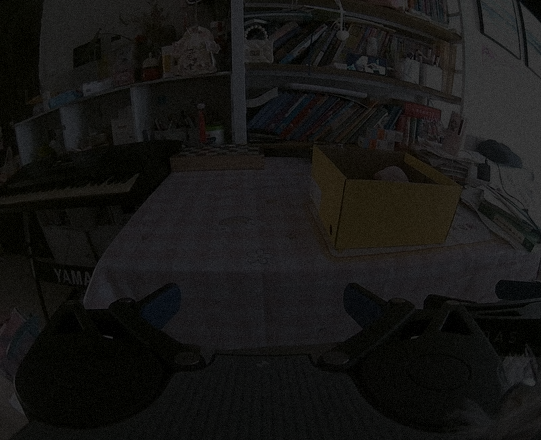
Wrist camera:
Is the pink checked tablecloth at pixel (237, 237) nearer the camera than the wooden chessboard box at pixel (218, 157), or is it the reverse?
the pink checked tablecloth
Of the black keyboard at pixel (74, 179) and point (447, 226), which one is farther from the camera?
the black keyboard at pixel (74, 179)
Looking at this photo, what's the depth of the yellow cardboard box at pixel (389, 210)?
roughly 35.2 centimeters
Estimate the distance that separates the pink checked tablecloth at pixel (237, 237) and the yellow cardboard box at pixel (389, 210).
roughly 25.0 centimeters
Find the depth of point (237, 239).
roughly 41.8 centimeters
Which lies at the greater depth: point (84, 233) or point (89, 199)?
point (84, 233)
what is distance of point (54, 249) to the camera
roughly 110.0 centimeters
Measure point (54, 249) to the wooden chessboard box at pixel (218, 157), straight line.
roughly 118.9 centimeters
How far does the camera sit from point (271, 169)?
roughly 73.4 centimeters
